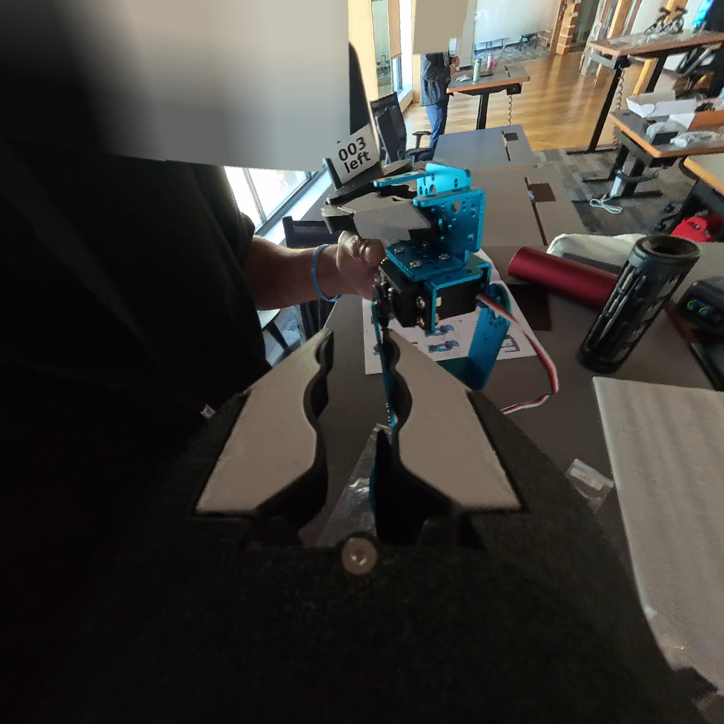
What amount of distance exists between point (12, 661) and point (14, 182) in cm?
25.6

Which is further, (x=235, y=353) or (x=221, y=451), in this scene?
(x=235, y=353)

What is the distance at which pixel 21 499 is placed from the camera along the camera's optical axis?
0.17 metres

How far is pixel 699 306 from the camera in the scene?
45.8cm

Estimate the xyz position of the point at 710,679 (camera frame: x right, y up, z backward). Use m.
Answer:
(0.268, -0.244, -0.233)

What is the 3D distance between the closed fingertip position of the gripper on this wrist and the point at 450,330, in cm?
42.6

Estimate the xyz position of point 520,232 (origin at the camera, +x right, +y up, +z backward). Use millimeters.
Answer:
(711, 583, -1363)

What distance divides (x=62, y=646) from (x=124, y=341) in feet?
0.61

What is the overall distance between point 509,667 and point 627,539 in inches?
15.06

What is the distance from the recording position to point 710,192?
1528 mm

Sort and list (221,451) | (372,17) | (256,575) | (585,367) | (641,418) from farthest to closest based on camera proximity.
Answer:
(372,17) > (585,367) > (641,418) > (221,451) > (256,575)

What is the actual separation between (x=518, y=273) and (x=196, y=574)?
0.66 metres

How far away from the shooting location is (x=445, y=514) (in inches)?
2.52

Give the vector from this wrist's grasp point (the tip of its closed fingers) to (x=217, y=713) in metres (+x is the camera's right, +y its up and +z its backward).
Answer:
(-0.017, -0.058, 0.115)

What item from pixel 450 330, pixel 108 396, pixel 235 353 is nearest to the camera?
pixel 108 396

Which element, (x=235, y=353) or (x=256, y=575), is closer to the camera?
(x=256, y=575)

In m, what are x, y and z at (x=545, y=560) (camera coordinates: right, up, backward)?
(0.033, -0.036, -0.054)

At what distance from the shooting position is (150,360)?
0.22m

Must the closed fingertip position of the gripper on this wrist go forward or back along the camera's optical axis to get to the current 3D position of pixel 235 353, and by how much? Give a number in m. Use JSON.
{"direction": "forward", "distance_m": 0.154}

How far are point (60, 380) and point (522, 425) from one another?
456 mm

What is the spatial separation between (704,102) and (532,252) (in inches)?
118.59

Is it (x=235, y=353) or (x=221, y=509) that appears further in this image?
(x=235, y=353)

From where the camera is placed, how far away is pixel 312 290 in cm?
35.9

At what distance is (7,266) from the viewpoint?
5.82 inches

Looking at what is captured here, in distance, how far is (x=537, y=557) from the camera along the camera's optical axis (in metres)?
0.06

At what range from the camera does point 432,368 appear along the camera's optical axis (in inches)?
4.11

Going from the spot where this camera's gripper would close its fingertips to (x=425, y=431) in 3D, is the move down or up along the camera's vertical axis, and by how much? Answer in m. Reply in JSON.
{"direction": "down", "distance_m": 0.034}
